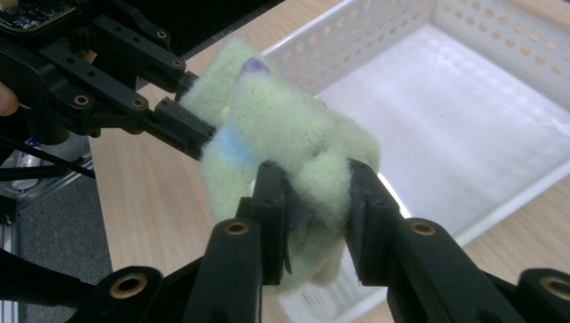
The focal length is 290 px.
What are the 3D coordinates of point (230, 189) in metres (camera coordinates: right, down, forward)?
(-0.018, 0.009, 0.098)

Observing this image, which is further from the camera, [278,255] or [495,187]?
[495,187]

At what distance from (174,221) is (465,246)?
0.871ft

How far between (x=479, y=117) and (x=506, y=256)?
0.123m

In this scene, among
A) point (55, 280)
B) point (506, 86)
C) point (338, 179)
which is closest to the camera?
point (338, 179)

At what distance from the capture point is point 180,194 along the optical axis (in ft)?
1.029

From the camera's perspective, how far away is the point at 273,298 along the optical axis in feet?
0.793

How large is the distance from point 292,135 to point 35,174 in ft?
4.982

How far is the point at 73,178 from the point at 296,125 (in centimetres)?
150.3

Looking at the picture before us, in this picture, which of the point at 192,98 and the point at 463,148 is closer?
the point at 192,98

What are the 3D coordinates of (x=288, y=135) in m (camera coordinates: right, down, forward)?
(0.001, -0.008, 0.088)

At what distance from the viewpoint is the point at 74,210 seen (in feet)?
3.911

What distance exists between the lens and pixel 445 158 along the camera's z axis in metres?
0.258

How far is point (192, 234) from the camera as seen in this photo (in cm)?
28.9

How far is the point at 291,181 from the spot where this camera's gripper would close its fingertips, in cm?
2.6

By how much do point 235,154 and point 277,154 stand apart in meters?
0.017

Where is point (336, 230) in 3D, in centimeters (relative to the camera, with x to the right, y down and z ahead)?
(1.5, 2.0, 8.5)

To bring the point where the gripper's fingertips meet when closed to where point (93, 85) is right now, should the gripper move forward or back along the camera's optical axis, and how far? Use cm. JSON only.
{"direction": "forward", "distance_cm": 2.2}

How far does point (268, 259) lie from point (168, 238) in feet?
0.837

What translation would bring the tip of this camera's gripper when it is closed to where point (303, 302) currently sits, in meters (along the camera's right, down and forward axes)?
(0.002, 0.072, 0.050)

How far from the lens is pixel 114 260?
11.81 inches

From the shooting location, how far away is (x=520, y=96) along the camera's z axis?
0.868ft

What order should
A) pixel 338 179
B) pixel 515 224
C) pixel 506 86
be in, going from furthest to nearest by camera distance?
1. pixel 506 86
2. pixel 515 224
3. pixel 338 179

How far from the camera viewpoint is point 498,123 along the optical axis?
25.9 centimetres

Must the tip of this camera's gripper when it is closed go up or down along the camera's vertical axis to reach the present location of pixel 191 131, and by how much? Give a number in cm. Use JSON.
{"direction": "up", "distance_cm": 2.2}

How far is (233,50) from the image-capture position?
0.147m

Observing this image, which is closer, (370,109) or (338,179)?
(338,179)
